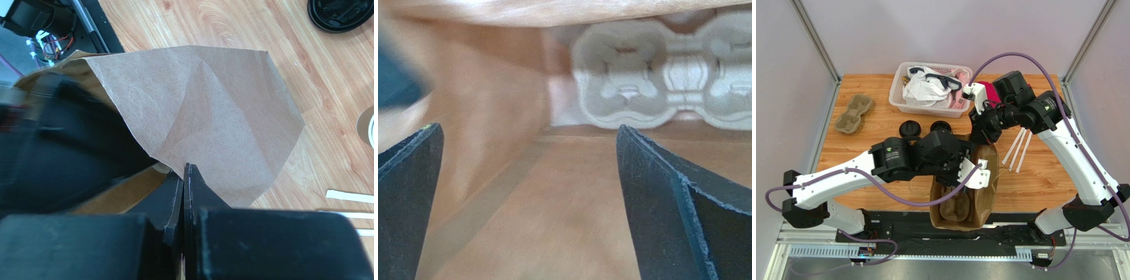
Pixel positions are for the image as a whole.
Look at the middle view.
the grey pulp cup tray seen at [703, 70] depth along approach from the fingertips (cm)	17.9
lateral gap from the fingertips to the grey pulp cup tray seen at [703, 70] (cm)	right 18.3
